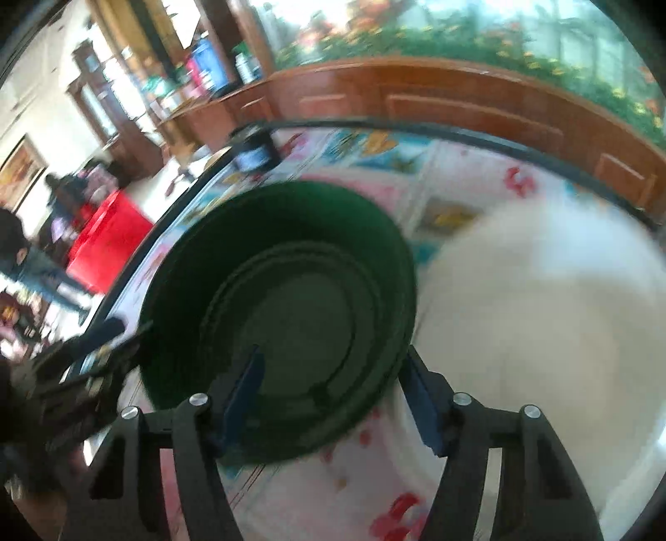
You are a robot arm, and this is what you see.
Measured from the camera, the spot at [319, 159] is 29.9 cm away.
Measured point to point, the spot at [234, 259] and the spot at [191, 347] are 7.4 cm apart.
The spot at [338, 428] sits 8.8 cm from the camera.
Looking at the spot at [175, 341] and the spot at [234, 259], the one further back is the spot at [234, 259].
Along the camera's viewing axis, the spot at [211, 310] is 18.0 cm out.
